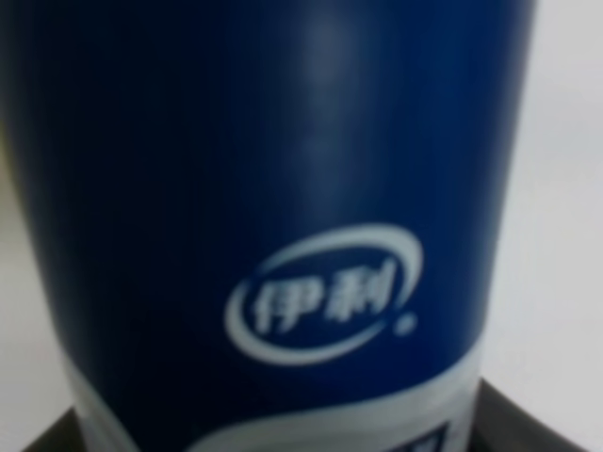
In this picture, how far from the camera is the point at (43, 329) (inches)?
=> 7
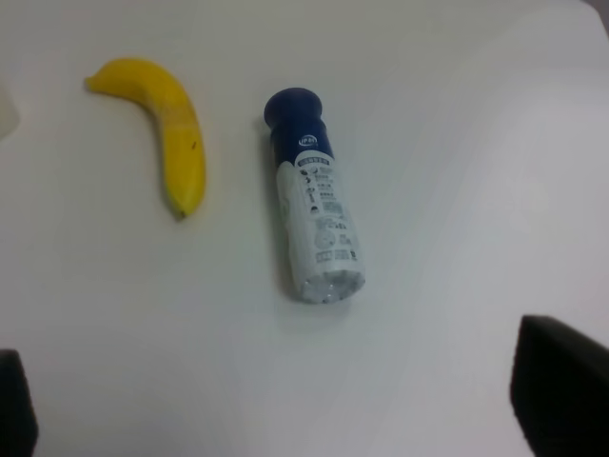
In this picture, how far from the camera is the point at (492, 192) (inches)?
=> 19
